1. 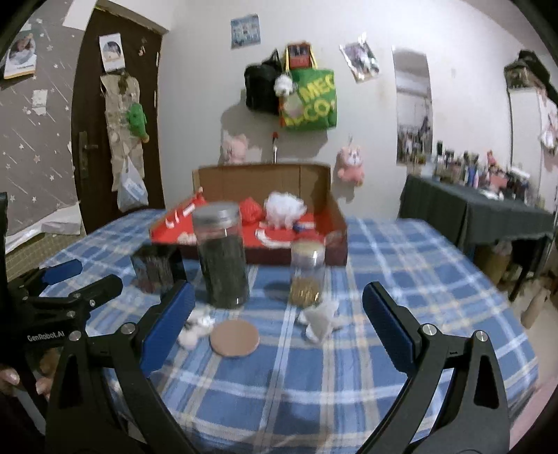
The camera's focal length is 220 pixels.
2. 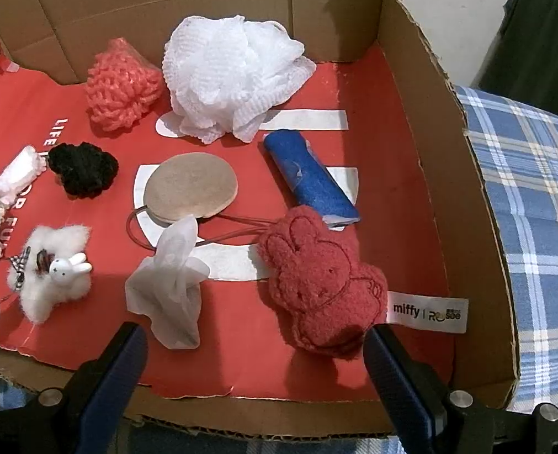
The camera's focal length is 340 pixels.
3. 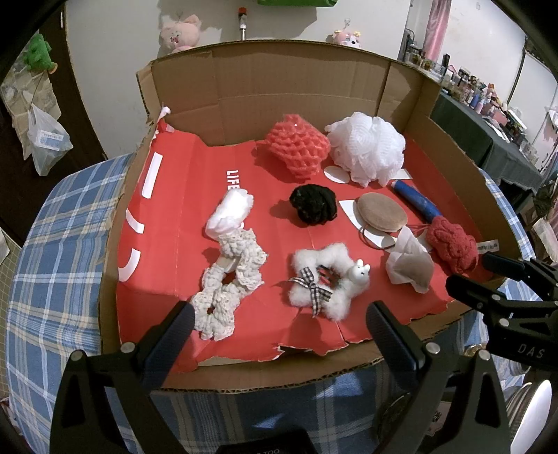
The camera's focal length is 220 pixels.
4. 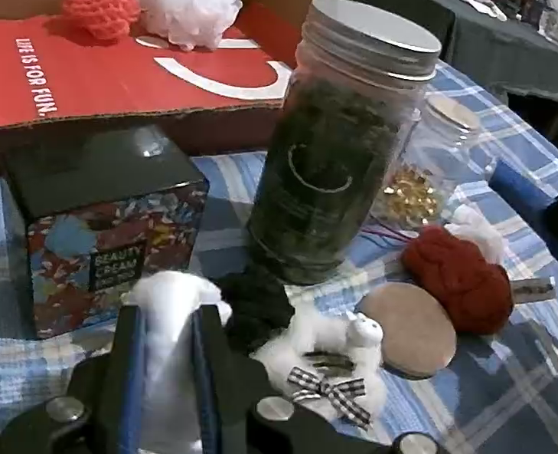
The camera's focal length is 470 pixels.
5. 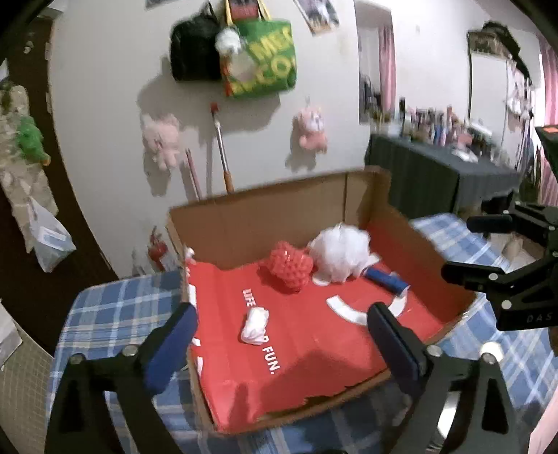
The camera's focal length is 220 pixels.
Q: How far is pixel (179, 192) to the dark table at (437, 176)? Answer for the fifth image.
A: 1322 mm.
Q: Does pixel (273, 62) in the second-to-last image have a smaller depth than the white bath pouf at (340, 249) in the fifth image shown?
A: No.
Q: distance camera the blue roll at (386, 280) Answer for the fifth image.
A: 313 mm.
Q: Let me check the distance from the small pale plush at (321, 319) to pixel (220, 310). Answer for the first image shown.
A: 126 mm.
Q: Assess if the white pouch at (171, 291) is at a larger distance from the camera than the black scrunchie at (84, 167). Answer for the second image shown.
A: No.
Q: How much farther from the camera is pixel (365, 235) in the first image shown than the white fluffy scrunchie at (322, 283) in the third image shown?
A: 299 mm.
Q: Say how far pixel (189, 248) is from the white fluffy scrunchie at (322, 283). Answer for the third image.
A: 112 mm.
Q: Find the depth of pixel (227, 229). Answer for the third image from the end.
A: 172 mm.
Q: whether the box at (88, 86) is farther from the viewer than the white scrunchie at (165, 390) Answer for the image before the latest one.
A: Yes.
